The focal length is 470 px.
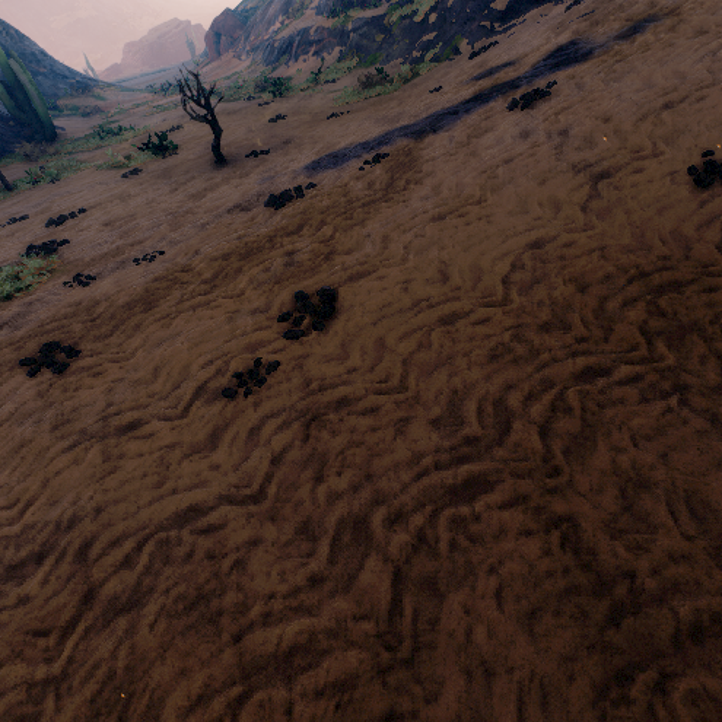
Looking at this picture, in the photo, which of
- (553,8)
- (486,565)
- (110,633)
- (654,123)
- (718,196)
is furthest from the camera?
(553,8)

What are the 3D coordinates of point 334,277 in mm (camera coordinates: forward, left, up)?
(5497, 273, 926)

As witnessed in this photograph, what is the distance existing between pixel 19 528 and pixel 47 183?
14627mm

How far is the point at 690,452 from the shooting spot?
8.84 feet

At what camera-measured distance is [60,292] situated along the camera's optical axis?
24.0 feet

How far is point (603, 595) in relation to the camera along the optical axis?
2.18m

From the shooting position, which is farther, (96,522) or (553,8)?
(553,8)

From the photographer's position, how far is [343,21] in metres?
22.9

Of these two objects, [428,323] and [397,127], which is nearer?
[428,323]

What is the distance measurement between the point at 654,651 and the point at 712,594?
426 mm

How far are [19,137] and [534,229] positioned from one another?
25.9m

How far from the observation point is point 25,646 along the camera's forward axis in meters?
2.80

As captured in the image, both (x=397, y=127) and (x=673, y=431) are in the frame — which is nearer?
(x=673, y=431)

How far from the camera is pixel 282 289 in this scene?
18.4 ft

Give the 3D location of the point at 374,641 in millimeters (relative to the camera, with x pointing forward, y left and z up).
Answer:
(2296, -72, -1452)

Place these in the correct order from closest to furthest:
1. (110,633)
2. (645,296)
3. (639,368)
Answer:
1. (110,633)
2. (639,368)
3. (645,296)

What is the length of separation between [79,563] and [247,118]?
1683cm

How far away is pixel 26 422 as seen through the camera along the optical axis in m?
4.74

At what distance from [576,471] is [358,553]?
1455 mm

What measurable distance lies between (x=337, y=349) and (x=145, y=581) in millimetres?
2444

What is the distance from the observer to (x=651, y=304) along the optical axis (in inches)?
154

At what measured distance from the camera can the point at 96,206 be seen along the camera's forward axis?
37.3ft

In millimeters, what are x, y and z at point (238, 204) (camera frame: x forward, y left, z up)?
(8883, 2146, 2749)
